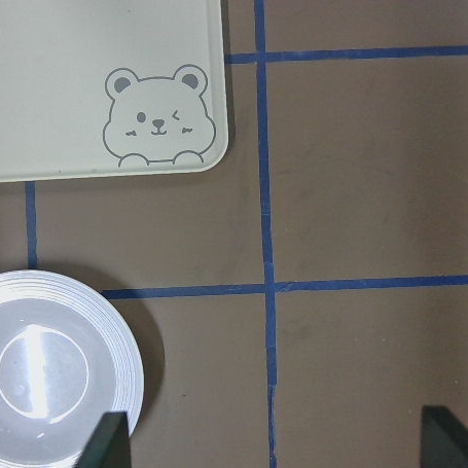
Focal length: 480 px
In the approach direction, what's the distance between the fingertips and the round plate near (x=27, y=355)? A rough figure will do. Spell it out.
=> thirty-two centimetres
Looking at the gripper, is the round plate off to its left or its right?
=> left
